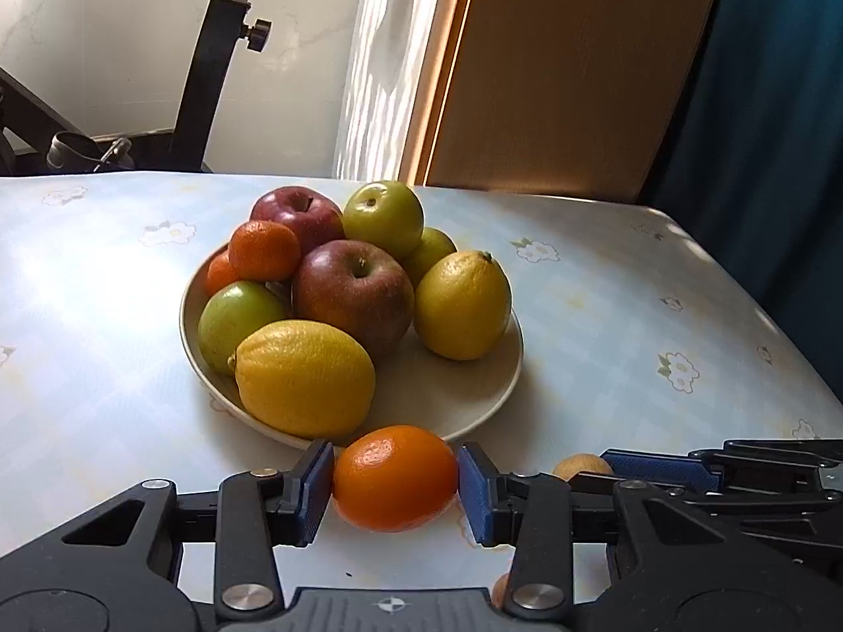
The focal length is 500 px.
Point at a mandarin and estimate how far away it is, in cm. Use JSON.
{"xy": [396, 477], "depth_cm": 13.5}
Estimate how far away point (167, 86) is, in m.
0.87
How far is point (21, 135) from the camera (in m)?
0.60
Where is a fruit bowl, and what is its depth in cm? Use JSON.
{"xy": [488, 397], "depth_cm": 26.3}
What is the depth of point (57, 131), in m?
0.62
